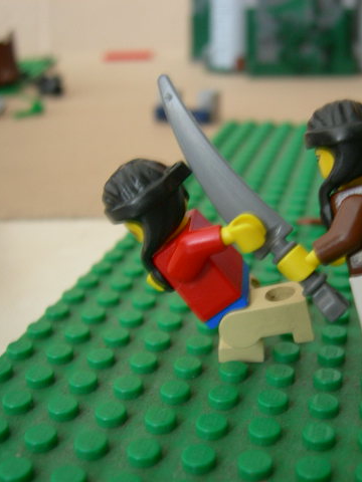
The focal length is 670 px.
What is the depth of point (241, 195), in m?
0.101
